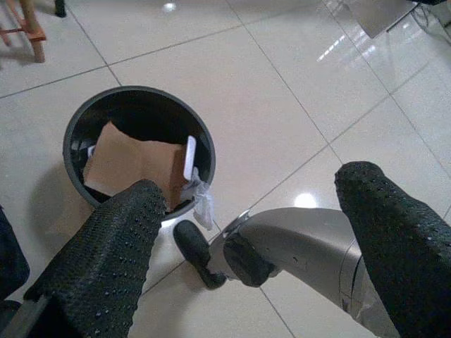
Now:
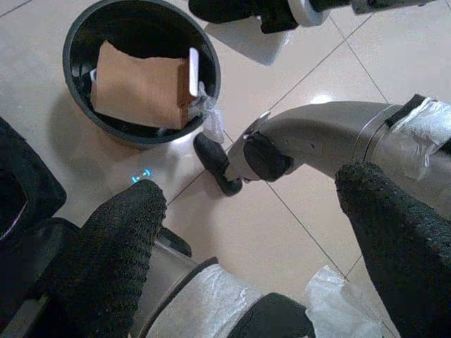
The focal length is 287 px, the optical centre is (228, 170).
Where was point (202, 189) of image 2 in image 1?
[181, 281]
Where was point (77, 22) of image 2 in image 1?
[87, 104]
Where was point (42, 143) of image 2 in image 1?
[20, 214]
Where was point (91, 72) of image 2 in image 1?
[90, 148]
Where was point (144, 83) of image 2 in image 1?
[140, 163]
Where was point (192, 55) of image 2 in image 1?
[189, 142]
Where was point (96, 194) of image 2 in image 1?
hidden
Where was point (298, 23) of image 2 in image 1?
moved
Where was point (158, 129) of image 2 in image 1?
hidden
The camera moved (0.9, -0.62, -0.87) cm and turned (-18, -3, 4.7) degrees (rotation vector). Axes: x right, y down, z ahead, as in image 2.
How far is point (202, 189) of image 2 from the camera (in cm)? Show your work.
Same point in image 1: (181, 281)
Lens distortion: small
Without the rotation = (181, 281) rotated by (18, 3, -4.7) degrees = (204, 188)
Shift in x = 204 − 202 = 2 px, too small to triangulate
Depth ≈ 71.9 cm
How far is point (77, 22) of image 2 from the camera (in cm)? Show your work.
Same point in image 1: (87, 104)
Lens distortion: small
Without the rotation = (87, 104) rotated by (18, 3, -4.7) degrees = (80, 15)
Shift in y = 15 − 22 = -7 px, too small to triangulate
Depth ≈ 42.9 cm
